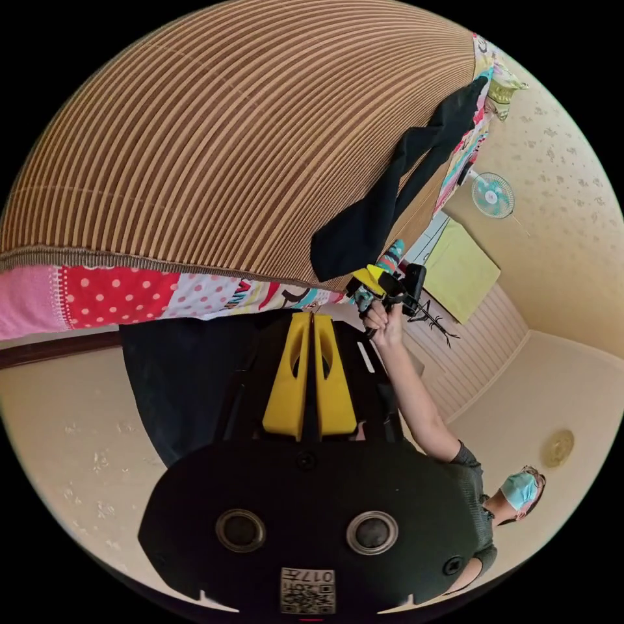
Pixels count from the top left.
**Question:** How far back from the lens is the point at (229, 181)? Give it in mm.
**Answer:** 117

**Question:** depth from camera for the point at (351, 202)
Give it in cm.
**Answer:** 28.3

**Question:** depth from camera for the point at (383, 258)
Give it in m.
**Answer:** 0.800

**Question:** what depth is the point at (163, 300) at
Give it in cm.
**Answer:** 15.3

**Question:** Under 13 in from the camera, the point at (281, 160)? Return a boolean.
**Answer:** true

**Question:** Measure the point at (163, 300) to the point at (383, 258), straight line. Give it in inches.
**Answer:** 33.4

